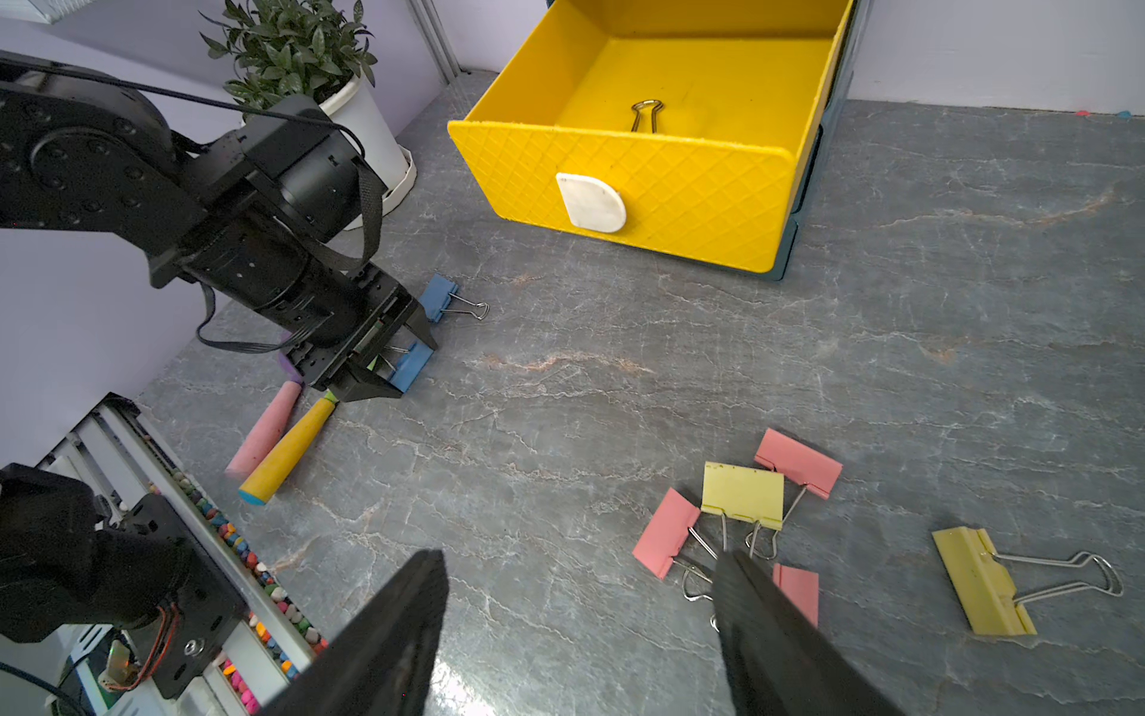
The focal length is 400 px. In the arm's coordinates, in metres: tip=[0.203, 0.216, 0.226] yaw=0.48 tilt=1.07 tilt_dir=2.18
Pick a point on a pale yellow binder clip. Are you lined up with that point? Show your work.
Pale yellow binder clip: pixel (984, 585)
Going straight down, the gripper lands at: (650, 619)
Offset right in the image ≈ 0.189 m
Offset up in the image ≈ 0.014 m
Image right, in the arm's axes = (cos(yaw), sin(yaw)) = (cos(0.48), sin(0.48)) = (0.887, 0.462)
Image up, in the arm's axes = (-sin(yaw), cos(yaw)) = (-0.462, 0.887)
Move = offset right * image right + offset up * image up = 0.189 * (0.887, 0.462) + 0.014 * (-0.462, 0.887) = (0.161, 0.100) m
Target = tip + move = (0.203, 0.216) + (0.161, 0.100) = (0.364, 0.316) m
Length of the move = sqrt(0.161^2 + 0.100^2) = 0.190 m
Lined up (within 0.02 m)? 0.190 >= 0.02, so no
